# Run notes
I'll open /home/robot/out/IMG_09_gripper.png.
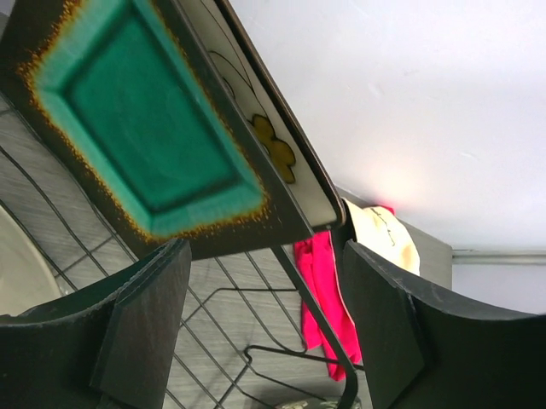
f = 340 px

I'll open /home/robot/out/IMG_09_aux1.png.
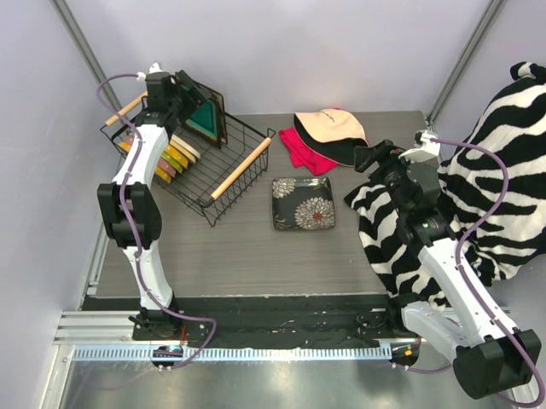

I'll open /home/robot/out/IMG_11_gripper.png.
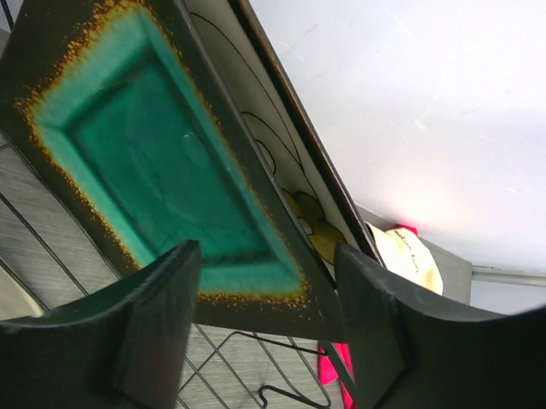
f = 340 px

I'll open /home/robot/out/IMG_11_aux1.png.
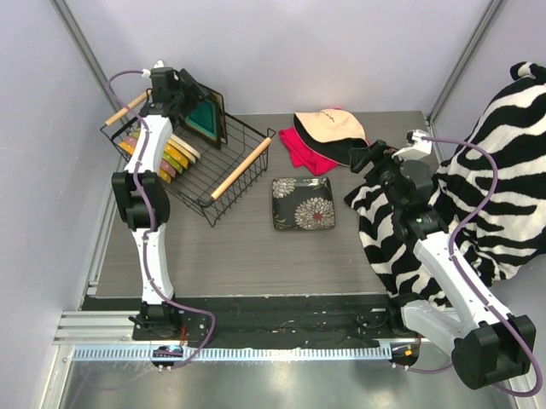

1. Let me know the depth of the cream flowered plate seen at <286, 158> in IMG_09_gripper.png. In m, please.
0.20 m
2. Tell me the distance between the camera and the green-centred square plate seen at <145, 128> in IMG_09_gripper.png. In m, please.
0.23 m
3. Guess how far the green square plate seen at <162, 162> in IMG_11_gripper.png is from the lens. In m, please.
0.18 m
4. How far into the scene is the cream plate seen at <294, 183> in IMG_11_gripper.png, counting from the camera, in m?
0.15 m
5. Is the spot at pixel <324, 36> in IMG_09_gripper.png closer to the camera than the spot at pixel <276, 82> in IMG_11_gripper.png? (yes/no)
No
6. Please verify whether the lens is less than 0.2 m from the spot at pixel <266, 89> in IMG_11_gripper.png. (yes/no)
Yes
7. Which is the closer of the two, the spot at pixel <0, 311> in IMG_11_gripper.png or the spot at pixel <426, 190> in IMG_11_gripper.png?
The spot at pixel <0, 311> in IMG_11_gripper.png
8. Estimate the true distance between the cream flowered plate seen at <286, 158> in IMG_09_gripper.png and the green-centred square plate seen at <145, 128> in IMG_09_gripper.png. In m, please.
0.11 m
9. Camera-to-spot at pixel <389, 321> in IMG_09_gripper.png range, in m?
0.09 m
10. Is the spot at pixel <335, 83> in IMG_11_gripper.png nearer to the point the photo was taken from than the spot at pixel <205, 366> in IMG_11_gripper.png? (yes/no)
Yes
